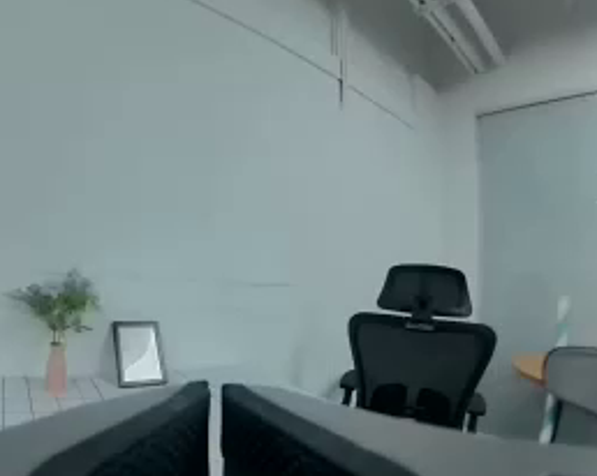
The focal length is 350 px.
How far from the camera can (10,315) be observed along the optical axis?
75.7 centimetres

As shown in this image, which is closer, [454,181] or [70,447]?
[70,447]

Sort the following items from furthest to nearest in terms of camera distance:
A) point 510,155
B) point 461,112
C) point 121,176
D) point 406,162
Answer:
point 461,112 > point 510,155 > point 406,162 > point 121,176

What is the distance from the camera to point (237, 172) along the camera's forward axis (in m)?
1.35

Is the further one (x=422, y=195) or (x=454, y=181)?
(x=454, y=181)

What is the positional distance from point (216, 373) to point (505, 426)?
230.8cm

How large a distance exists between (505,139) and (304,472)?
3.10 metres

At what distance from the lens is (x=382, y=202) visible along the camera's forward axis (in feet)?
6.95

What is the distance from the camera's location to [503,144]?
259.7cm

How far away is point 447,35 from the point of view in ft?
7.26

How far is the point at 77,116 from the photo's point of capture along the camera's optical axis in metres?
0.90

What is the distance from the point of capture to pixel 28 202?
80.0 cm

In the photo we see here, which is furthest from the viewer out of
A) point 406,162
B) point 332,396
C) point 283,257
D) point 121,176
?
point 406,162

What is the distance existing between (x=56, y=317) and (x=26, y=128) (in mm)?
569

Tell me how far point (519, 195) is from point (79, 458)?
300.2cm

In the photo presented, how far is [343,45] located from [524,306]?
2.15m

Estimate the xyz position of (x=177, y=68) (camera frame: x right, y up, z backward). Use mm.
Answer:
(-432, 638, -1152)

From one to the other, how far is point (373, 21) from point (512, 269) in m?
2.01

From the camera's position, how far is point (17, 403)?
2.073ft

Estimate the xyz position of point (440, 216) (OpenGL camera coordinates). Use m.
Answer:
(1.117, 0.161, -2.746)

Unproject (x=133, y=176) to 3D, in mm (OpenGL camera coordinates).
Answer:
(-535, 200, -1039)

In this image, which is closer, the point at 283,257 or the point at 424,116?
the point at 283,257

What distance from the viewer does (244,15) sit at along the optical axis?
4.565 feet
